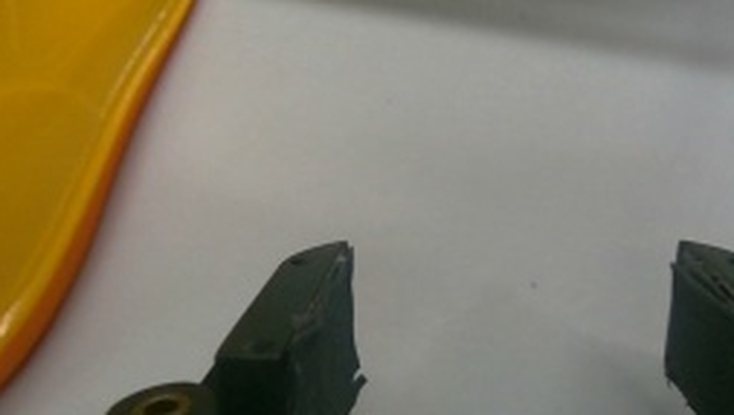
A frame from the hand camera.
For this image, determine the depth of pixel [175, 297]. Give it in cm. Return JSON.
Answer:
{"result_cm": 15}
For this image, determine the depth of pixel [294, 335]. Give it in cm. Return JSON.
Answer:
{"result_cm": 7}
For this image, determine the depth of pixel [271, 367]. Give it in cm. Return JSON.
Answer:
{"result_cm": 7}
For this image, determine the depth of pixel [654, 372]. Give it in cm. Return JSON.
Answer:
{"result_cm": 11}
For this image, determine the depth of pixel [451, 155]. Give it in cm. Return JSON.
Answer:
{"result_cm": 16}
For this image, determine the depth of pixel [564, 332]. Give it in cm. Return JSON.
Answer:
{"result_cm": 12}
